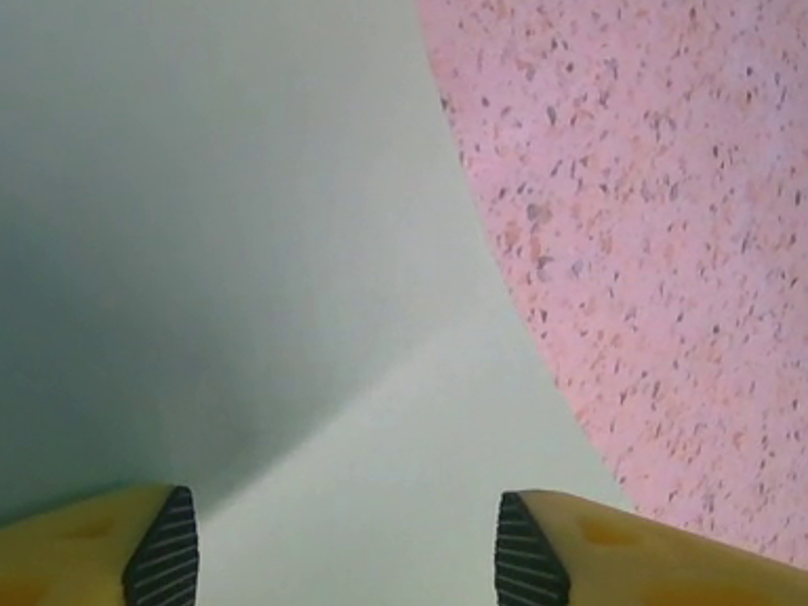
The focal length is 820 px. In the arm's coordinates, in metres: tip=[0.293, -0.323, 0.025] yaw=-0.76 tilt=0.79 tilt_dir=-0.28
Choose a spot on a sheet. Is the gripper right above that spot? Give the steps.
Sheet: pixel (85, 144)
Going straight down, the gripper lands at: (267, 482)
Gap right in the image ≈ -0.022 m
Gap up in the image ≈ 0.044 m
Image right, in the arm's axes = (cos(yaw), sin(yaw)) = (cos(-0.76), sin(-0.76)) = (0.725, -0.689)
Image up, in the arm's axes = (-sin(yaw), cos(yaw)) = (0.689, 0.725)
Move = gap right * image right + gap up * image up = -0.022 * (0.725, -0.689) + 0.044 * (0.689, 0.725) = (0.014, 0.047) m
New position = tip + move = (0.293, -0.323) + (0.014, 0.047) = (0.307, -0.276) m
Length of the move = sqrt(0.014^2 + 0.047^2) = 0.049 m
Lined up (within 0.02 m)? 0.049 >= 0.02, so no
